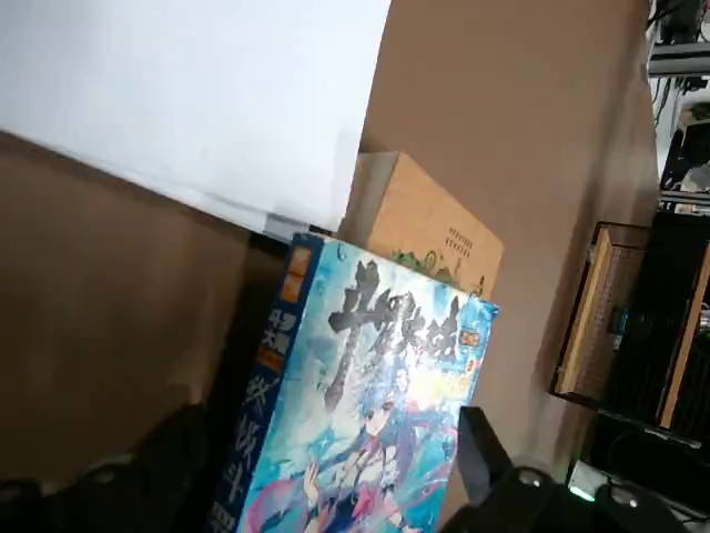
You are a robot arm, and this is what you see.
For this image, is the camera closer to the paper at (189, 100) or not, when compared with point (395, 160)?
Yep.
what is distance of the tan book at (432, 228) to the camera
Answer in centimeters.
22 centimetres.
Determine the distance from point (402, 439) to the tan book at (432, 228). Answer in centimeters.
10 centimetres.
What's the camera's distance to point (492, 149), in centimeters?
30 centimetres.
